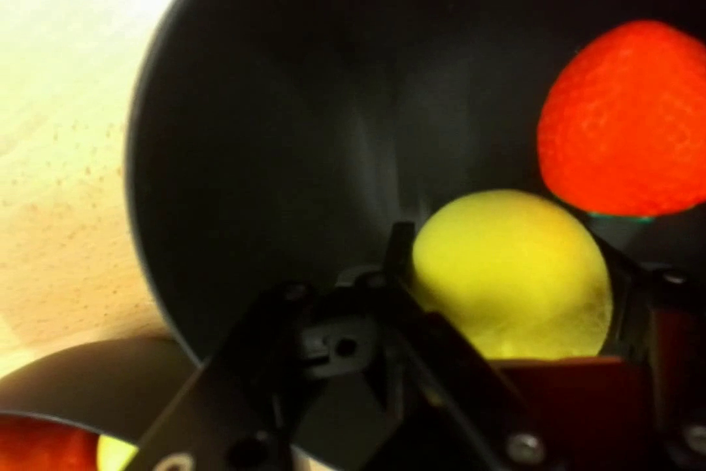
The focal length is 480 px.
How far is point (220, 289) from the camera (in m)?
0.14
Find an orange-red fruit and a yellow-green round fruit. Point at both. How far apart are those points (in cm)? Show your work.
Orange-red fruit: pixel (640, 125), depth ≈ 11.9 cm
Yellow-green round fruit: pixel (512, 275), depth ≈ 12.2 cm
Offset across the image ≈ 4.8 cm
Depth offset = 12.2 − 11.9 = 0.3 cm
Distance = √(offset across the image² + depth offset²) = √(4.8² + 0.3²) = 4.8 cm
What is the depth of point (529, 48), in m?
0.14
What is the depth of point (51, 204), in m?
0.21
